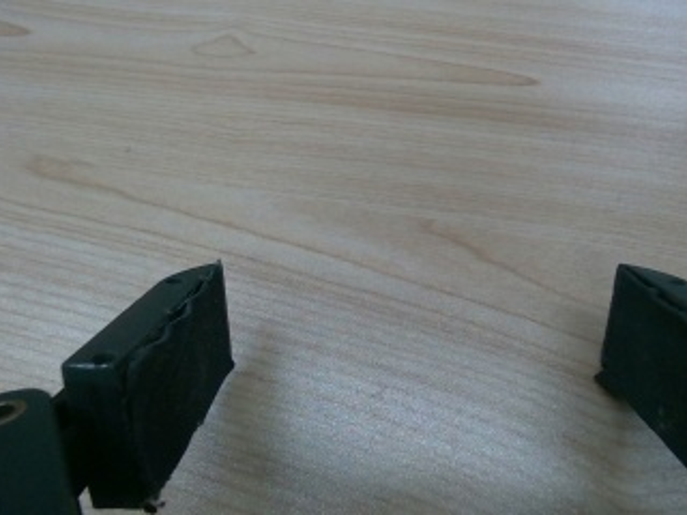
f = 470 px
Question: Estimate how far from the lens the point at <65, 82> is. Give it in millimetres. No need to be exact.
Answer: I'd estimate 158 mm.

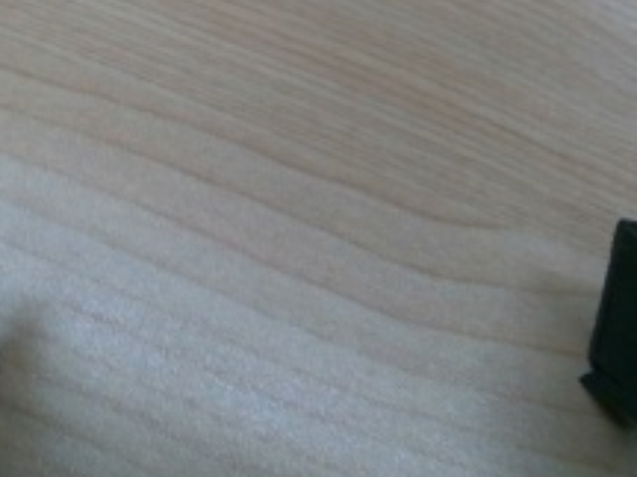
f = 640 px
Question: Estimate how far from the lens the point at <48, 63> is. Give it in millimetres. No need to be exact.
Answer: I'd estimate 115 mm.

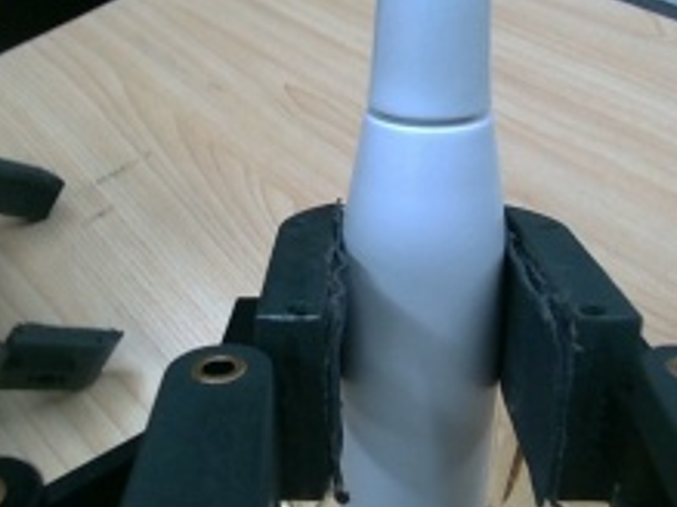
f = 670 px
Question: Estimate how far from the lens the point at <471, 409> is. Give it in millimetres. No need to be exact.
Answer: I'd estimate 98 mm.

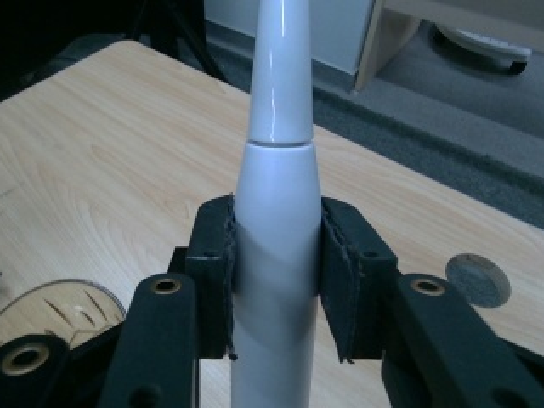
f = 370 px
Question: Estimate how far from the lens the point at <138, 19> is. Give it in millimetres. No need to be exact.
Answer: I'd estimate 1287 mm.

